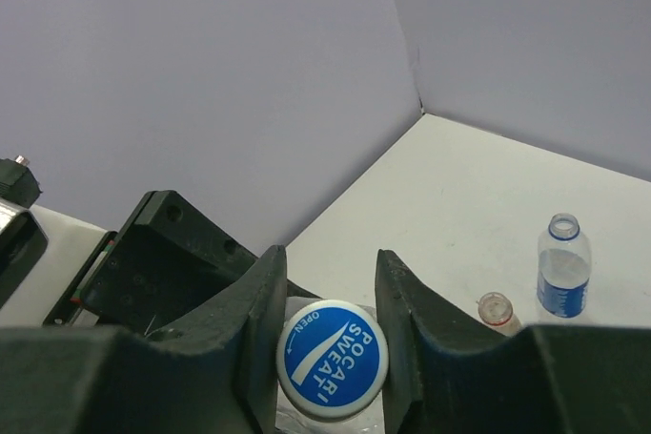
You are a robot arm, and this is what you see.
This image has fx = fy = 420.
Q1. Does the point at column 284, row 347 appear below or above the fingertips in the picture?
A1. The point at column 284, row 347 appears below the fingertips in the picture.

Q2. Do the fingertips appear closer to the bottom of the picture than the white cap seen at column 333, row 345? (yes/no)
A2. No.

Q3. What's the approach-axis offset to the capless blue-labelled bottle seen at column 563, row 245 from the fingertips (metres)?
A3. Looks like 0.173 metres.

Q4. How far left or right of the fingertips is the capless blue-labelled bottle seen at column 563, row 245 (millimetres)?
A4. Close to 249 millimetres right.

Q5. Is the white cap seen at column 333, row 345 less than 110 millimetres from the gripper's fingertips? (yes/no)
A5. yes

